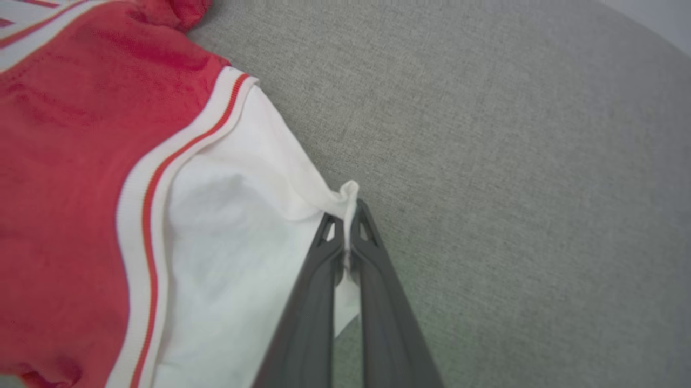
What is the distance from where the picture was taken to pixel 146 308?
115 millimetres

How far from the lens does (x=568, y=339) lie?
0.445 ft

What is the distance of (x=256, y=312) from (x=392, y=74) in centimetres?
14.8

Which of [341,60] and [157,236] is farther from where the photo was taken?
[341,60]

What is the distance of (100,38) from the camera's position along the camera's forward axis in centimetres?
12.8

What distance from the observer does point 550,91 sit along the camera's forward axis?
17.2 cm

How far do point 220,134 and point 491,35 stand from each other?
0.617ft

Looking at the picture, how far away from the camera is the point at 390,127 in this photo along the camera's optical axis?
148 mm

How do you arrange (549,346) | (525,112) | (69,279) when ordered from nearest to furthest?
(69,279)
(549,346)
(525,112)

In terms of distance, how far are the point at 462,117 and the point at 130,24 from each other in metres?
0.189

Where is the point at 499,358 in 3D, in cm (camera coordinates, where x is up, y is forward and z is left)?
(-8.5, 12.9, -7.8)

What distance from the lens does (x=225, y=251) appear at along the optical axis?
124 millimetres

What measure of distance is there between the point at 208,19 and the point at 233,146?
0.276 ft

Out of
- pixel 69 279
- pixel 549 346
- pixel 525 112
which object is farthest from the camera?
pixel 525 112

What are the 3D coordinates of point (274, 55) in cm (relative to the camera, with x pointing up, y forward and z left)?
(7.8, 14.9, 4.1)

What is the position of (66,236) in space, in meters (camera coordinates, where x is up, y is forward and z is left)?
(-0.021, 0.116, 0.130)

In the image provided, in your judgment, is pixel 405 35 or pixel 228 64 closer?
pixel 228 64

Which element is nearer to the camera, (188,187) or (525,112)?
(188,187)

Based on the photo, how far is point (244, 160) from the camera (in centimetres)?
12.9

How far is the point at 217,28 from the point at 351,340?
0.605ft

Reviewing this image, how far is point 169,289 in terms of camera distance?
11.8 cm

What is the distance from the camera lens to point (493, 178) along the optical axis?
5.89 inches

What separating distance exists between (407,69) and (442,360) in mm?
161
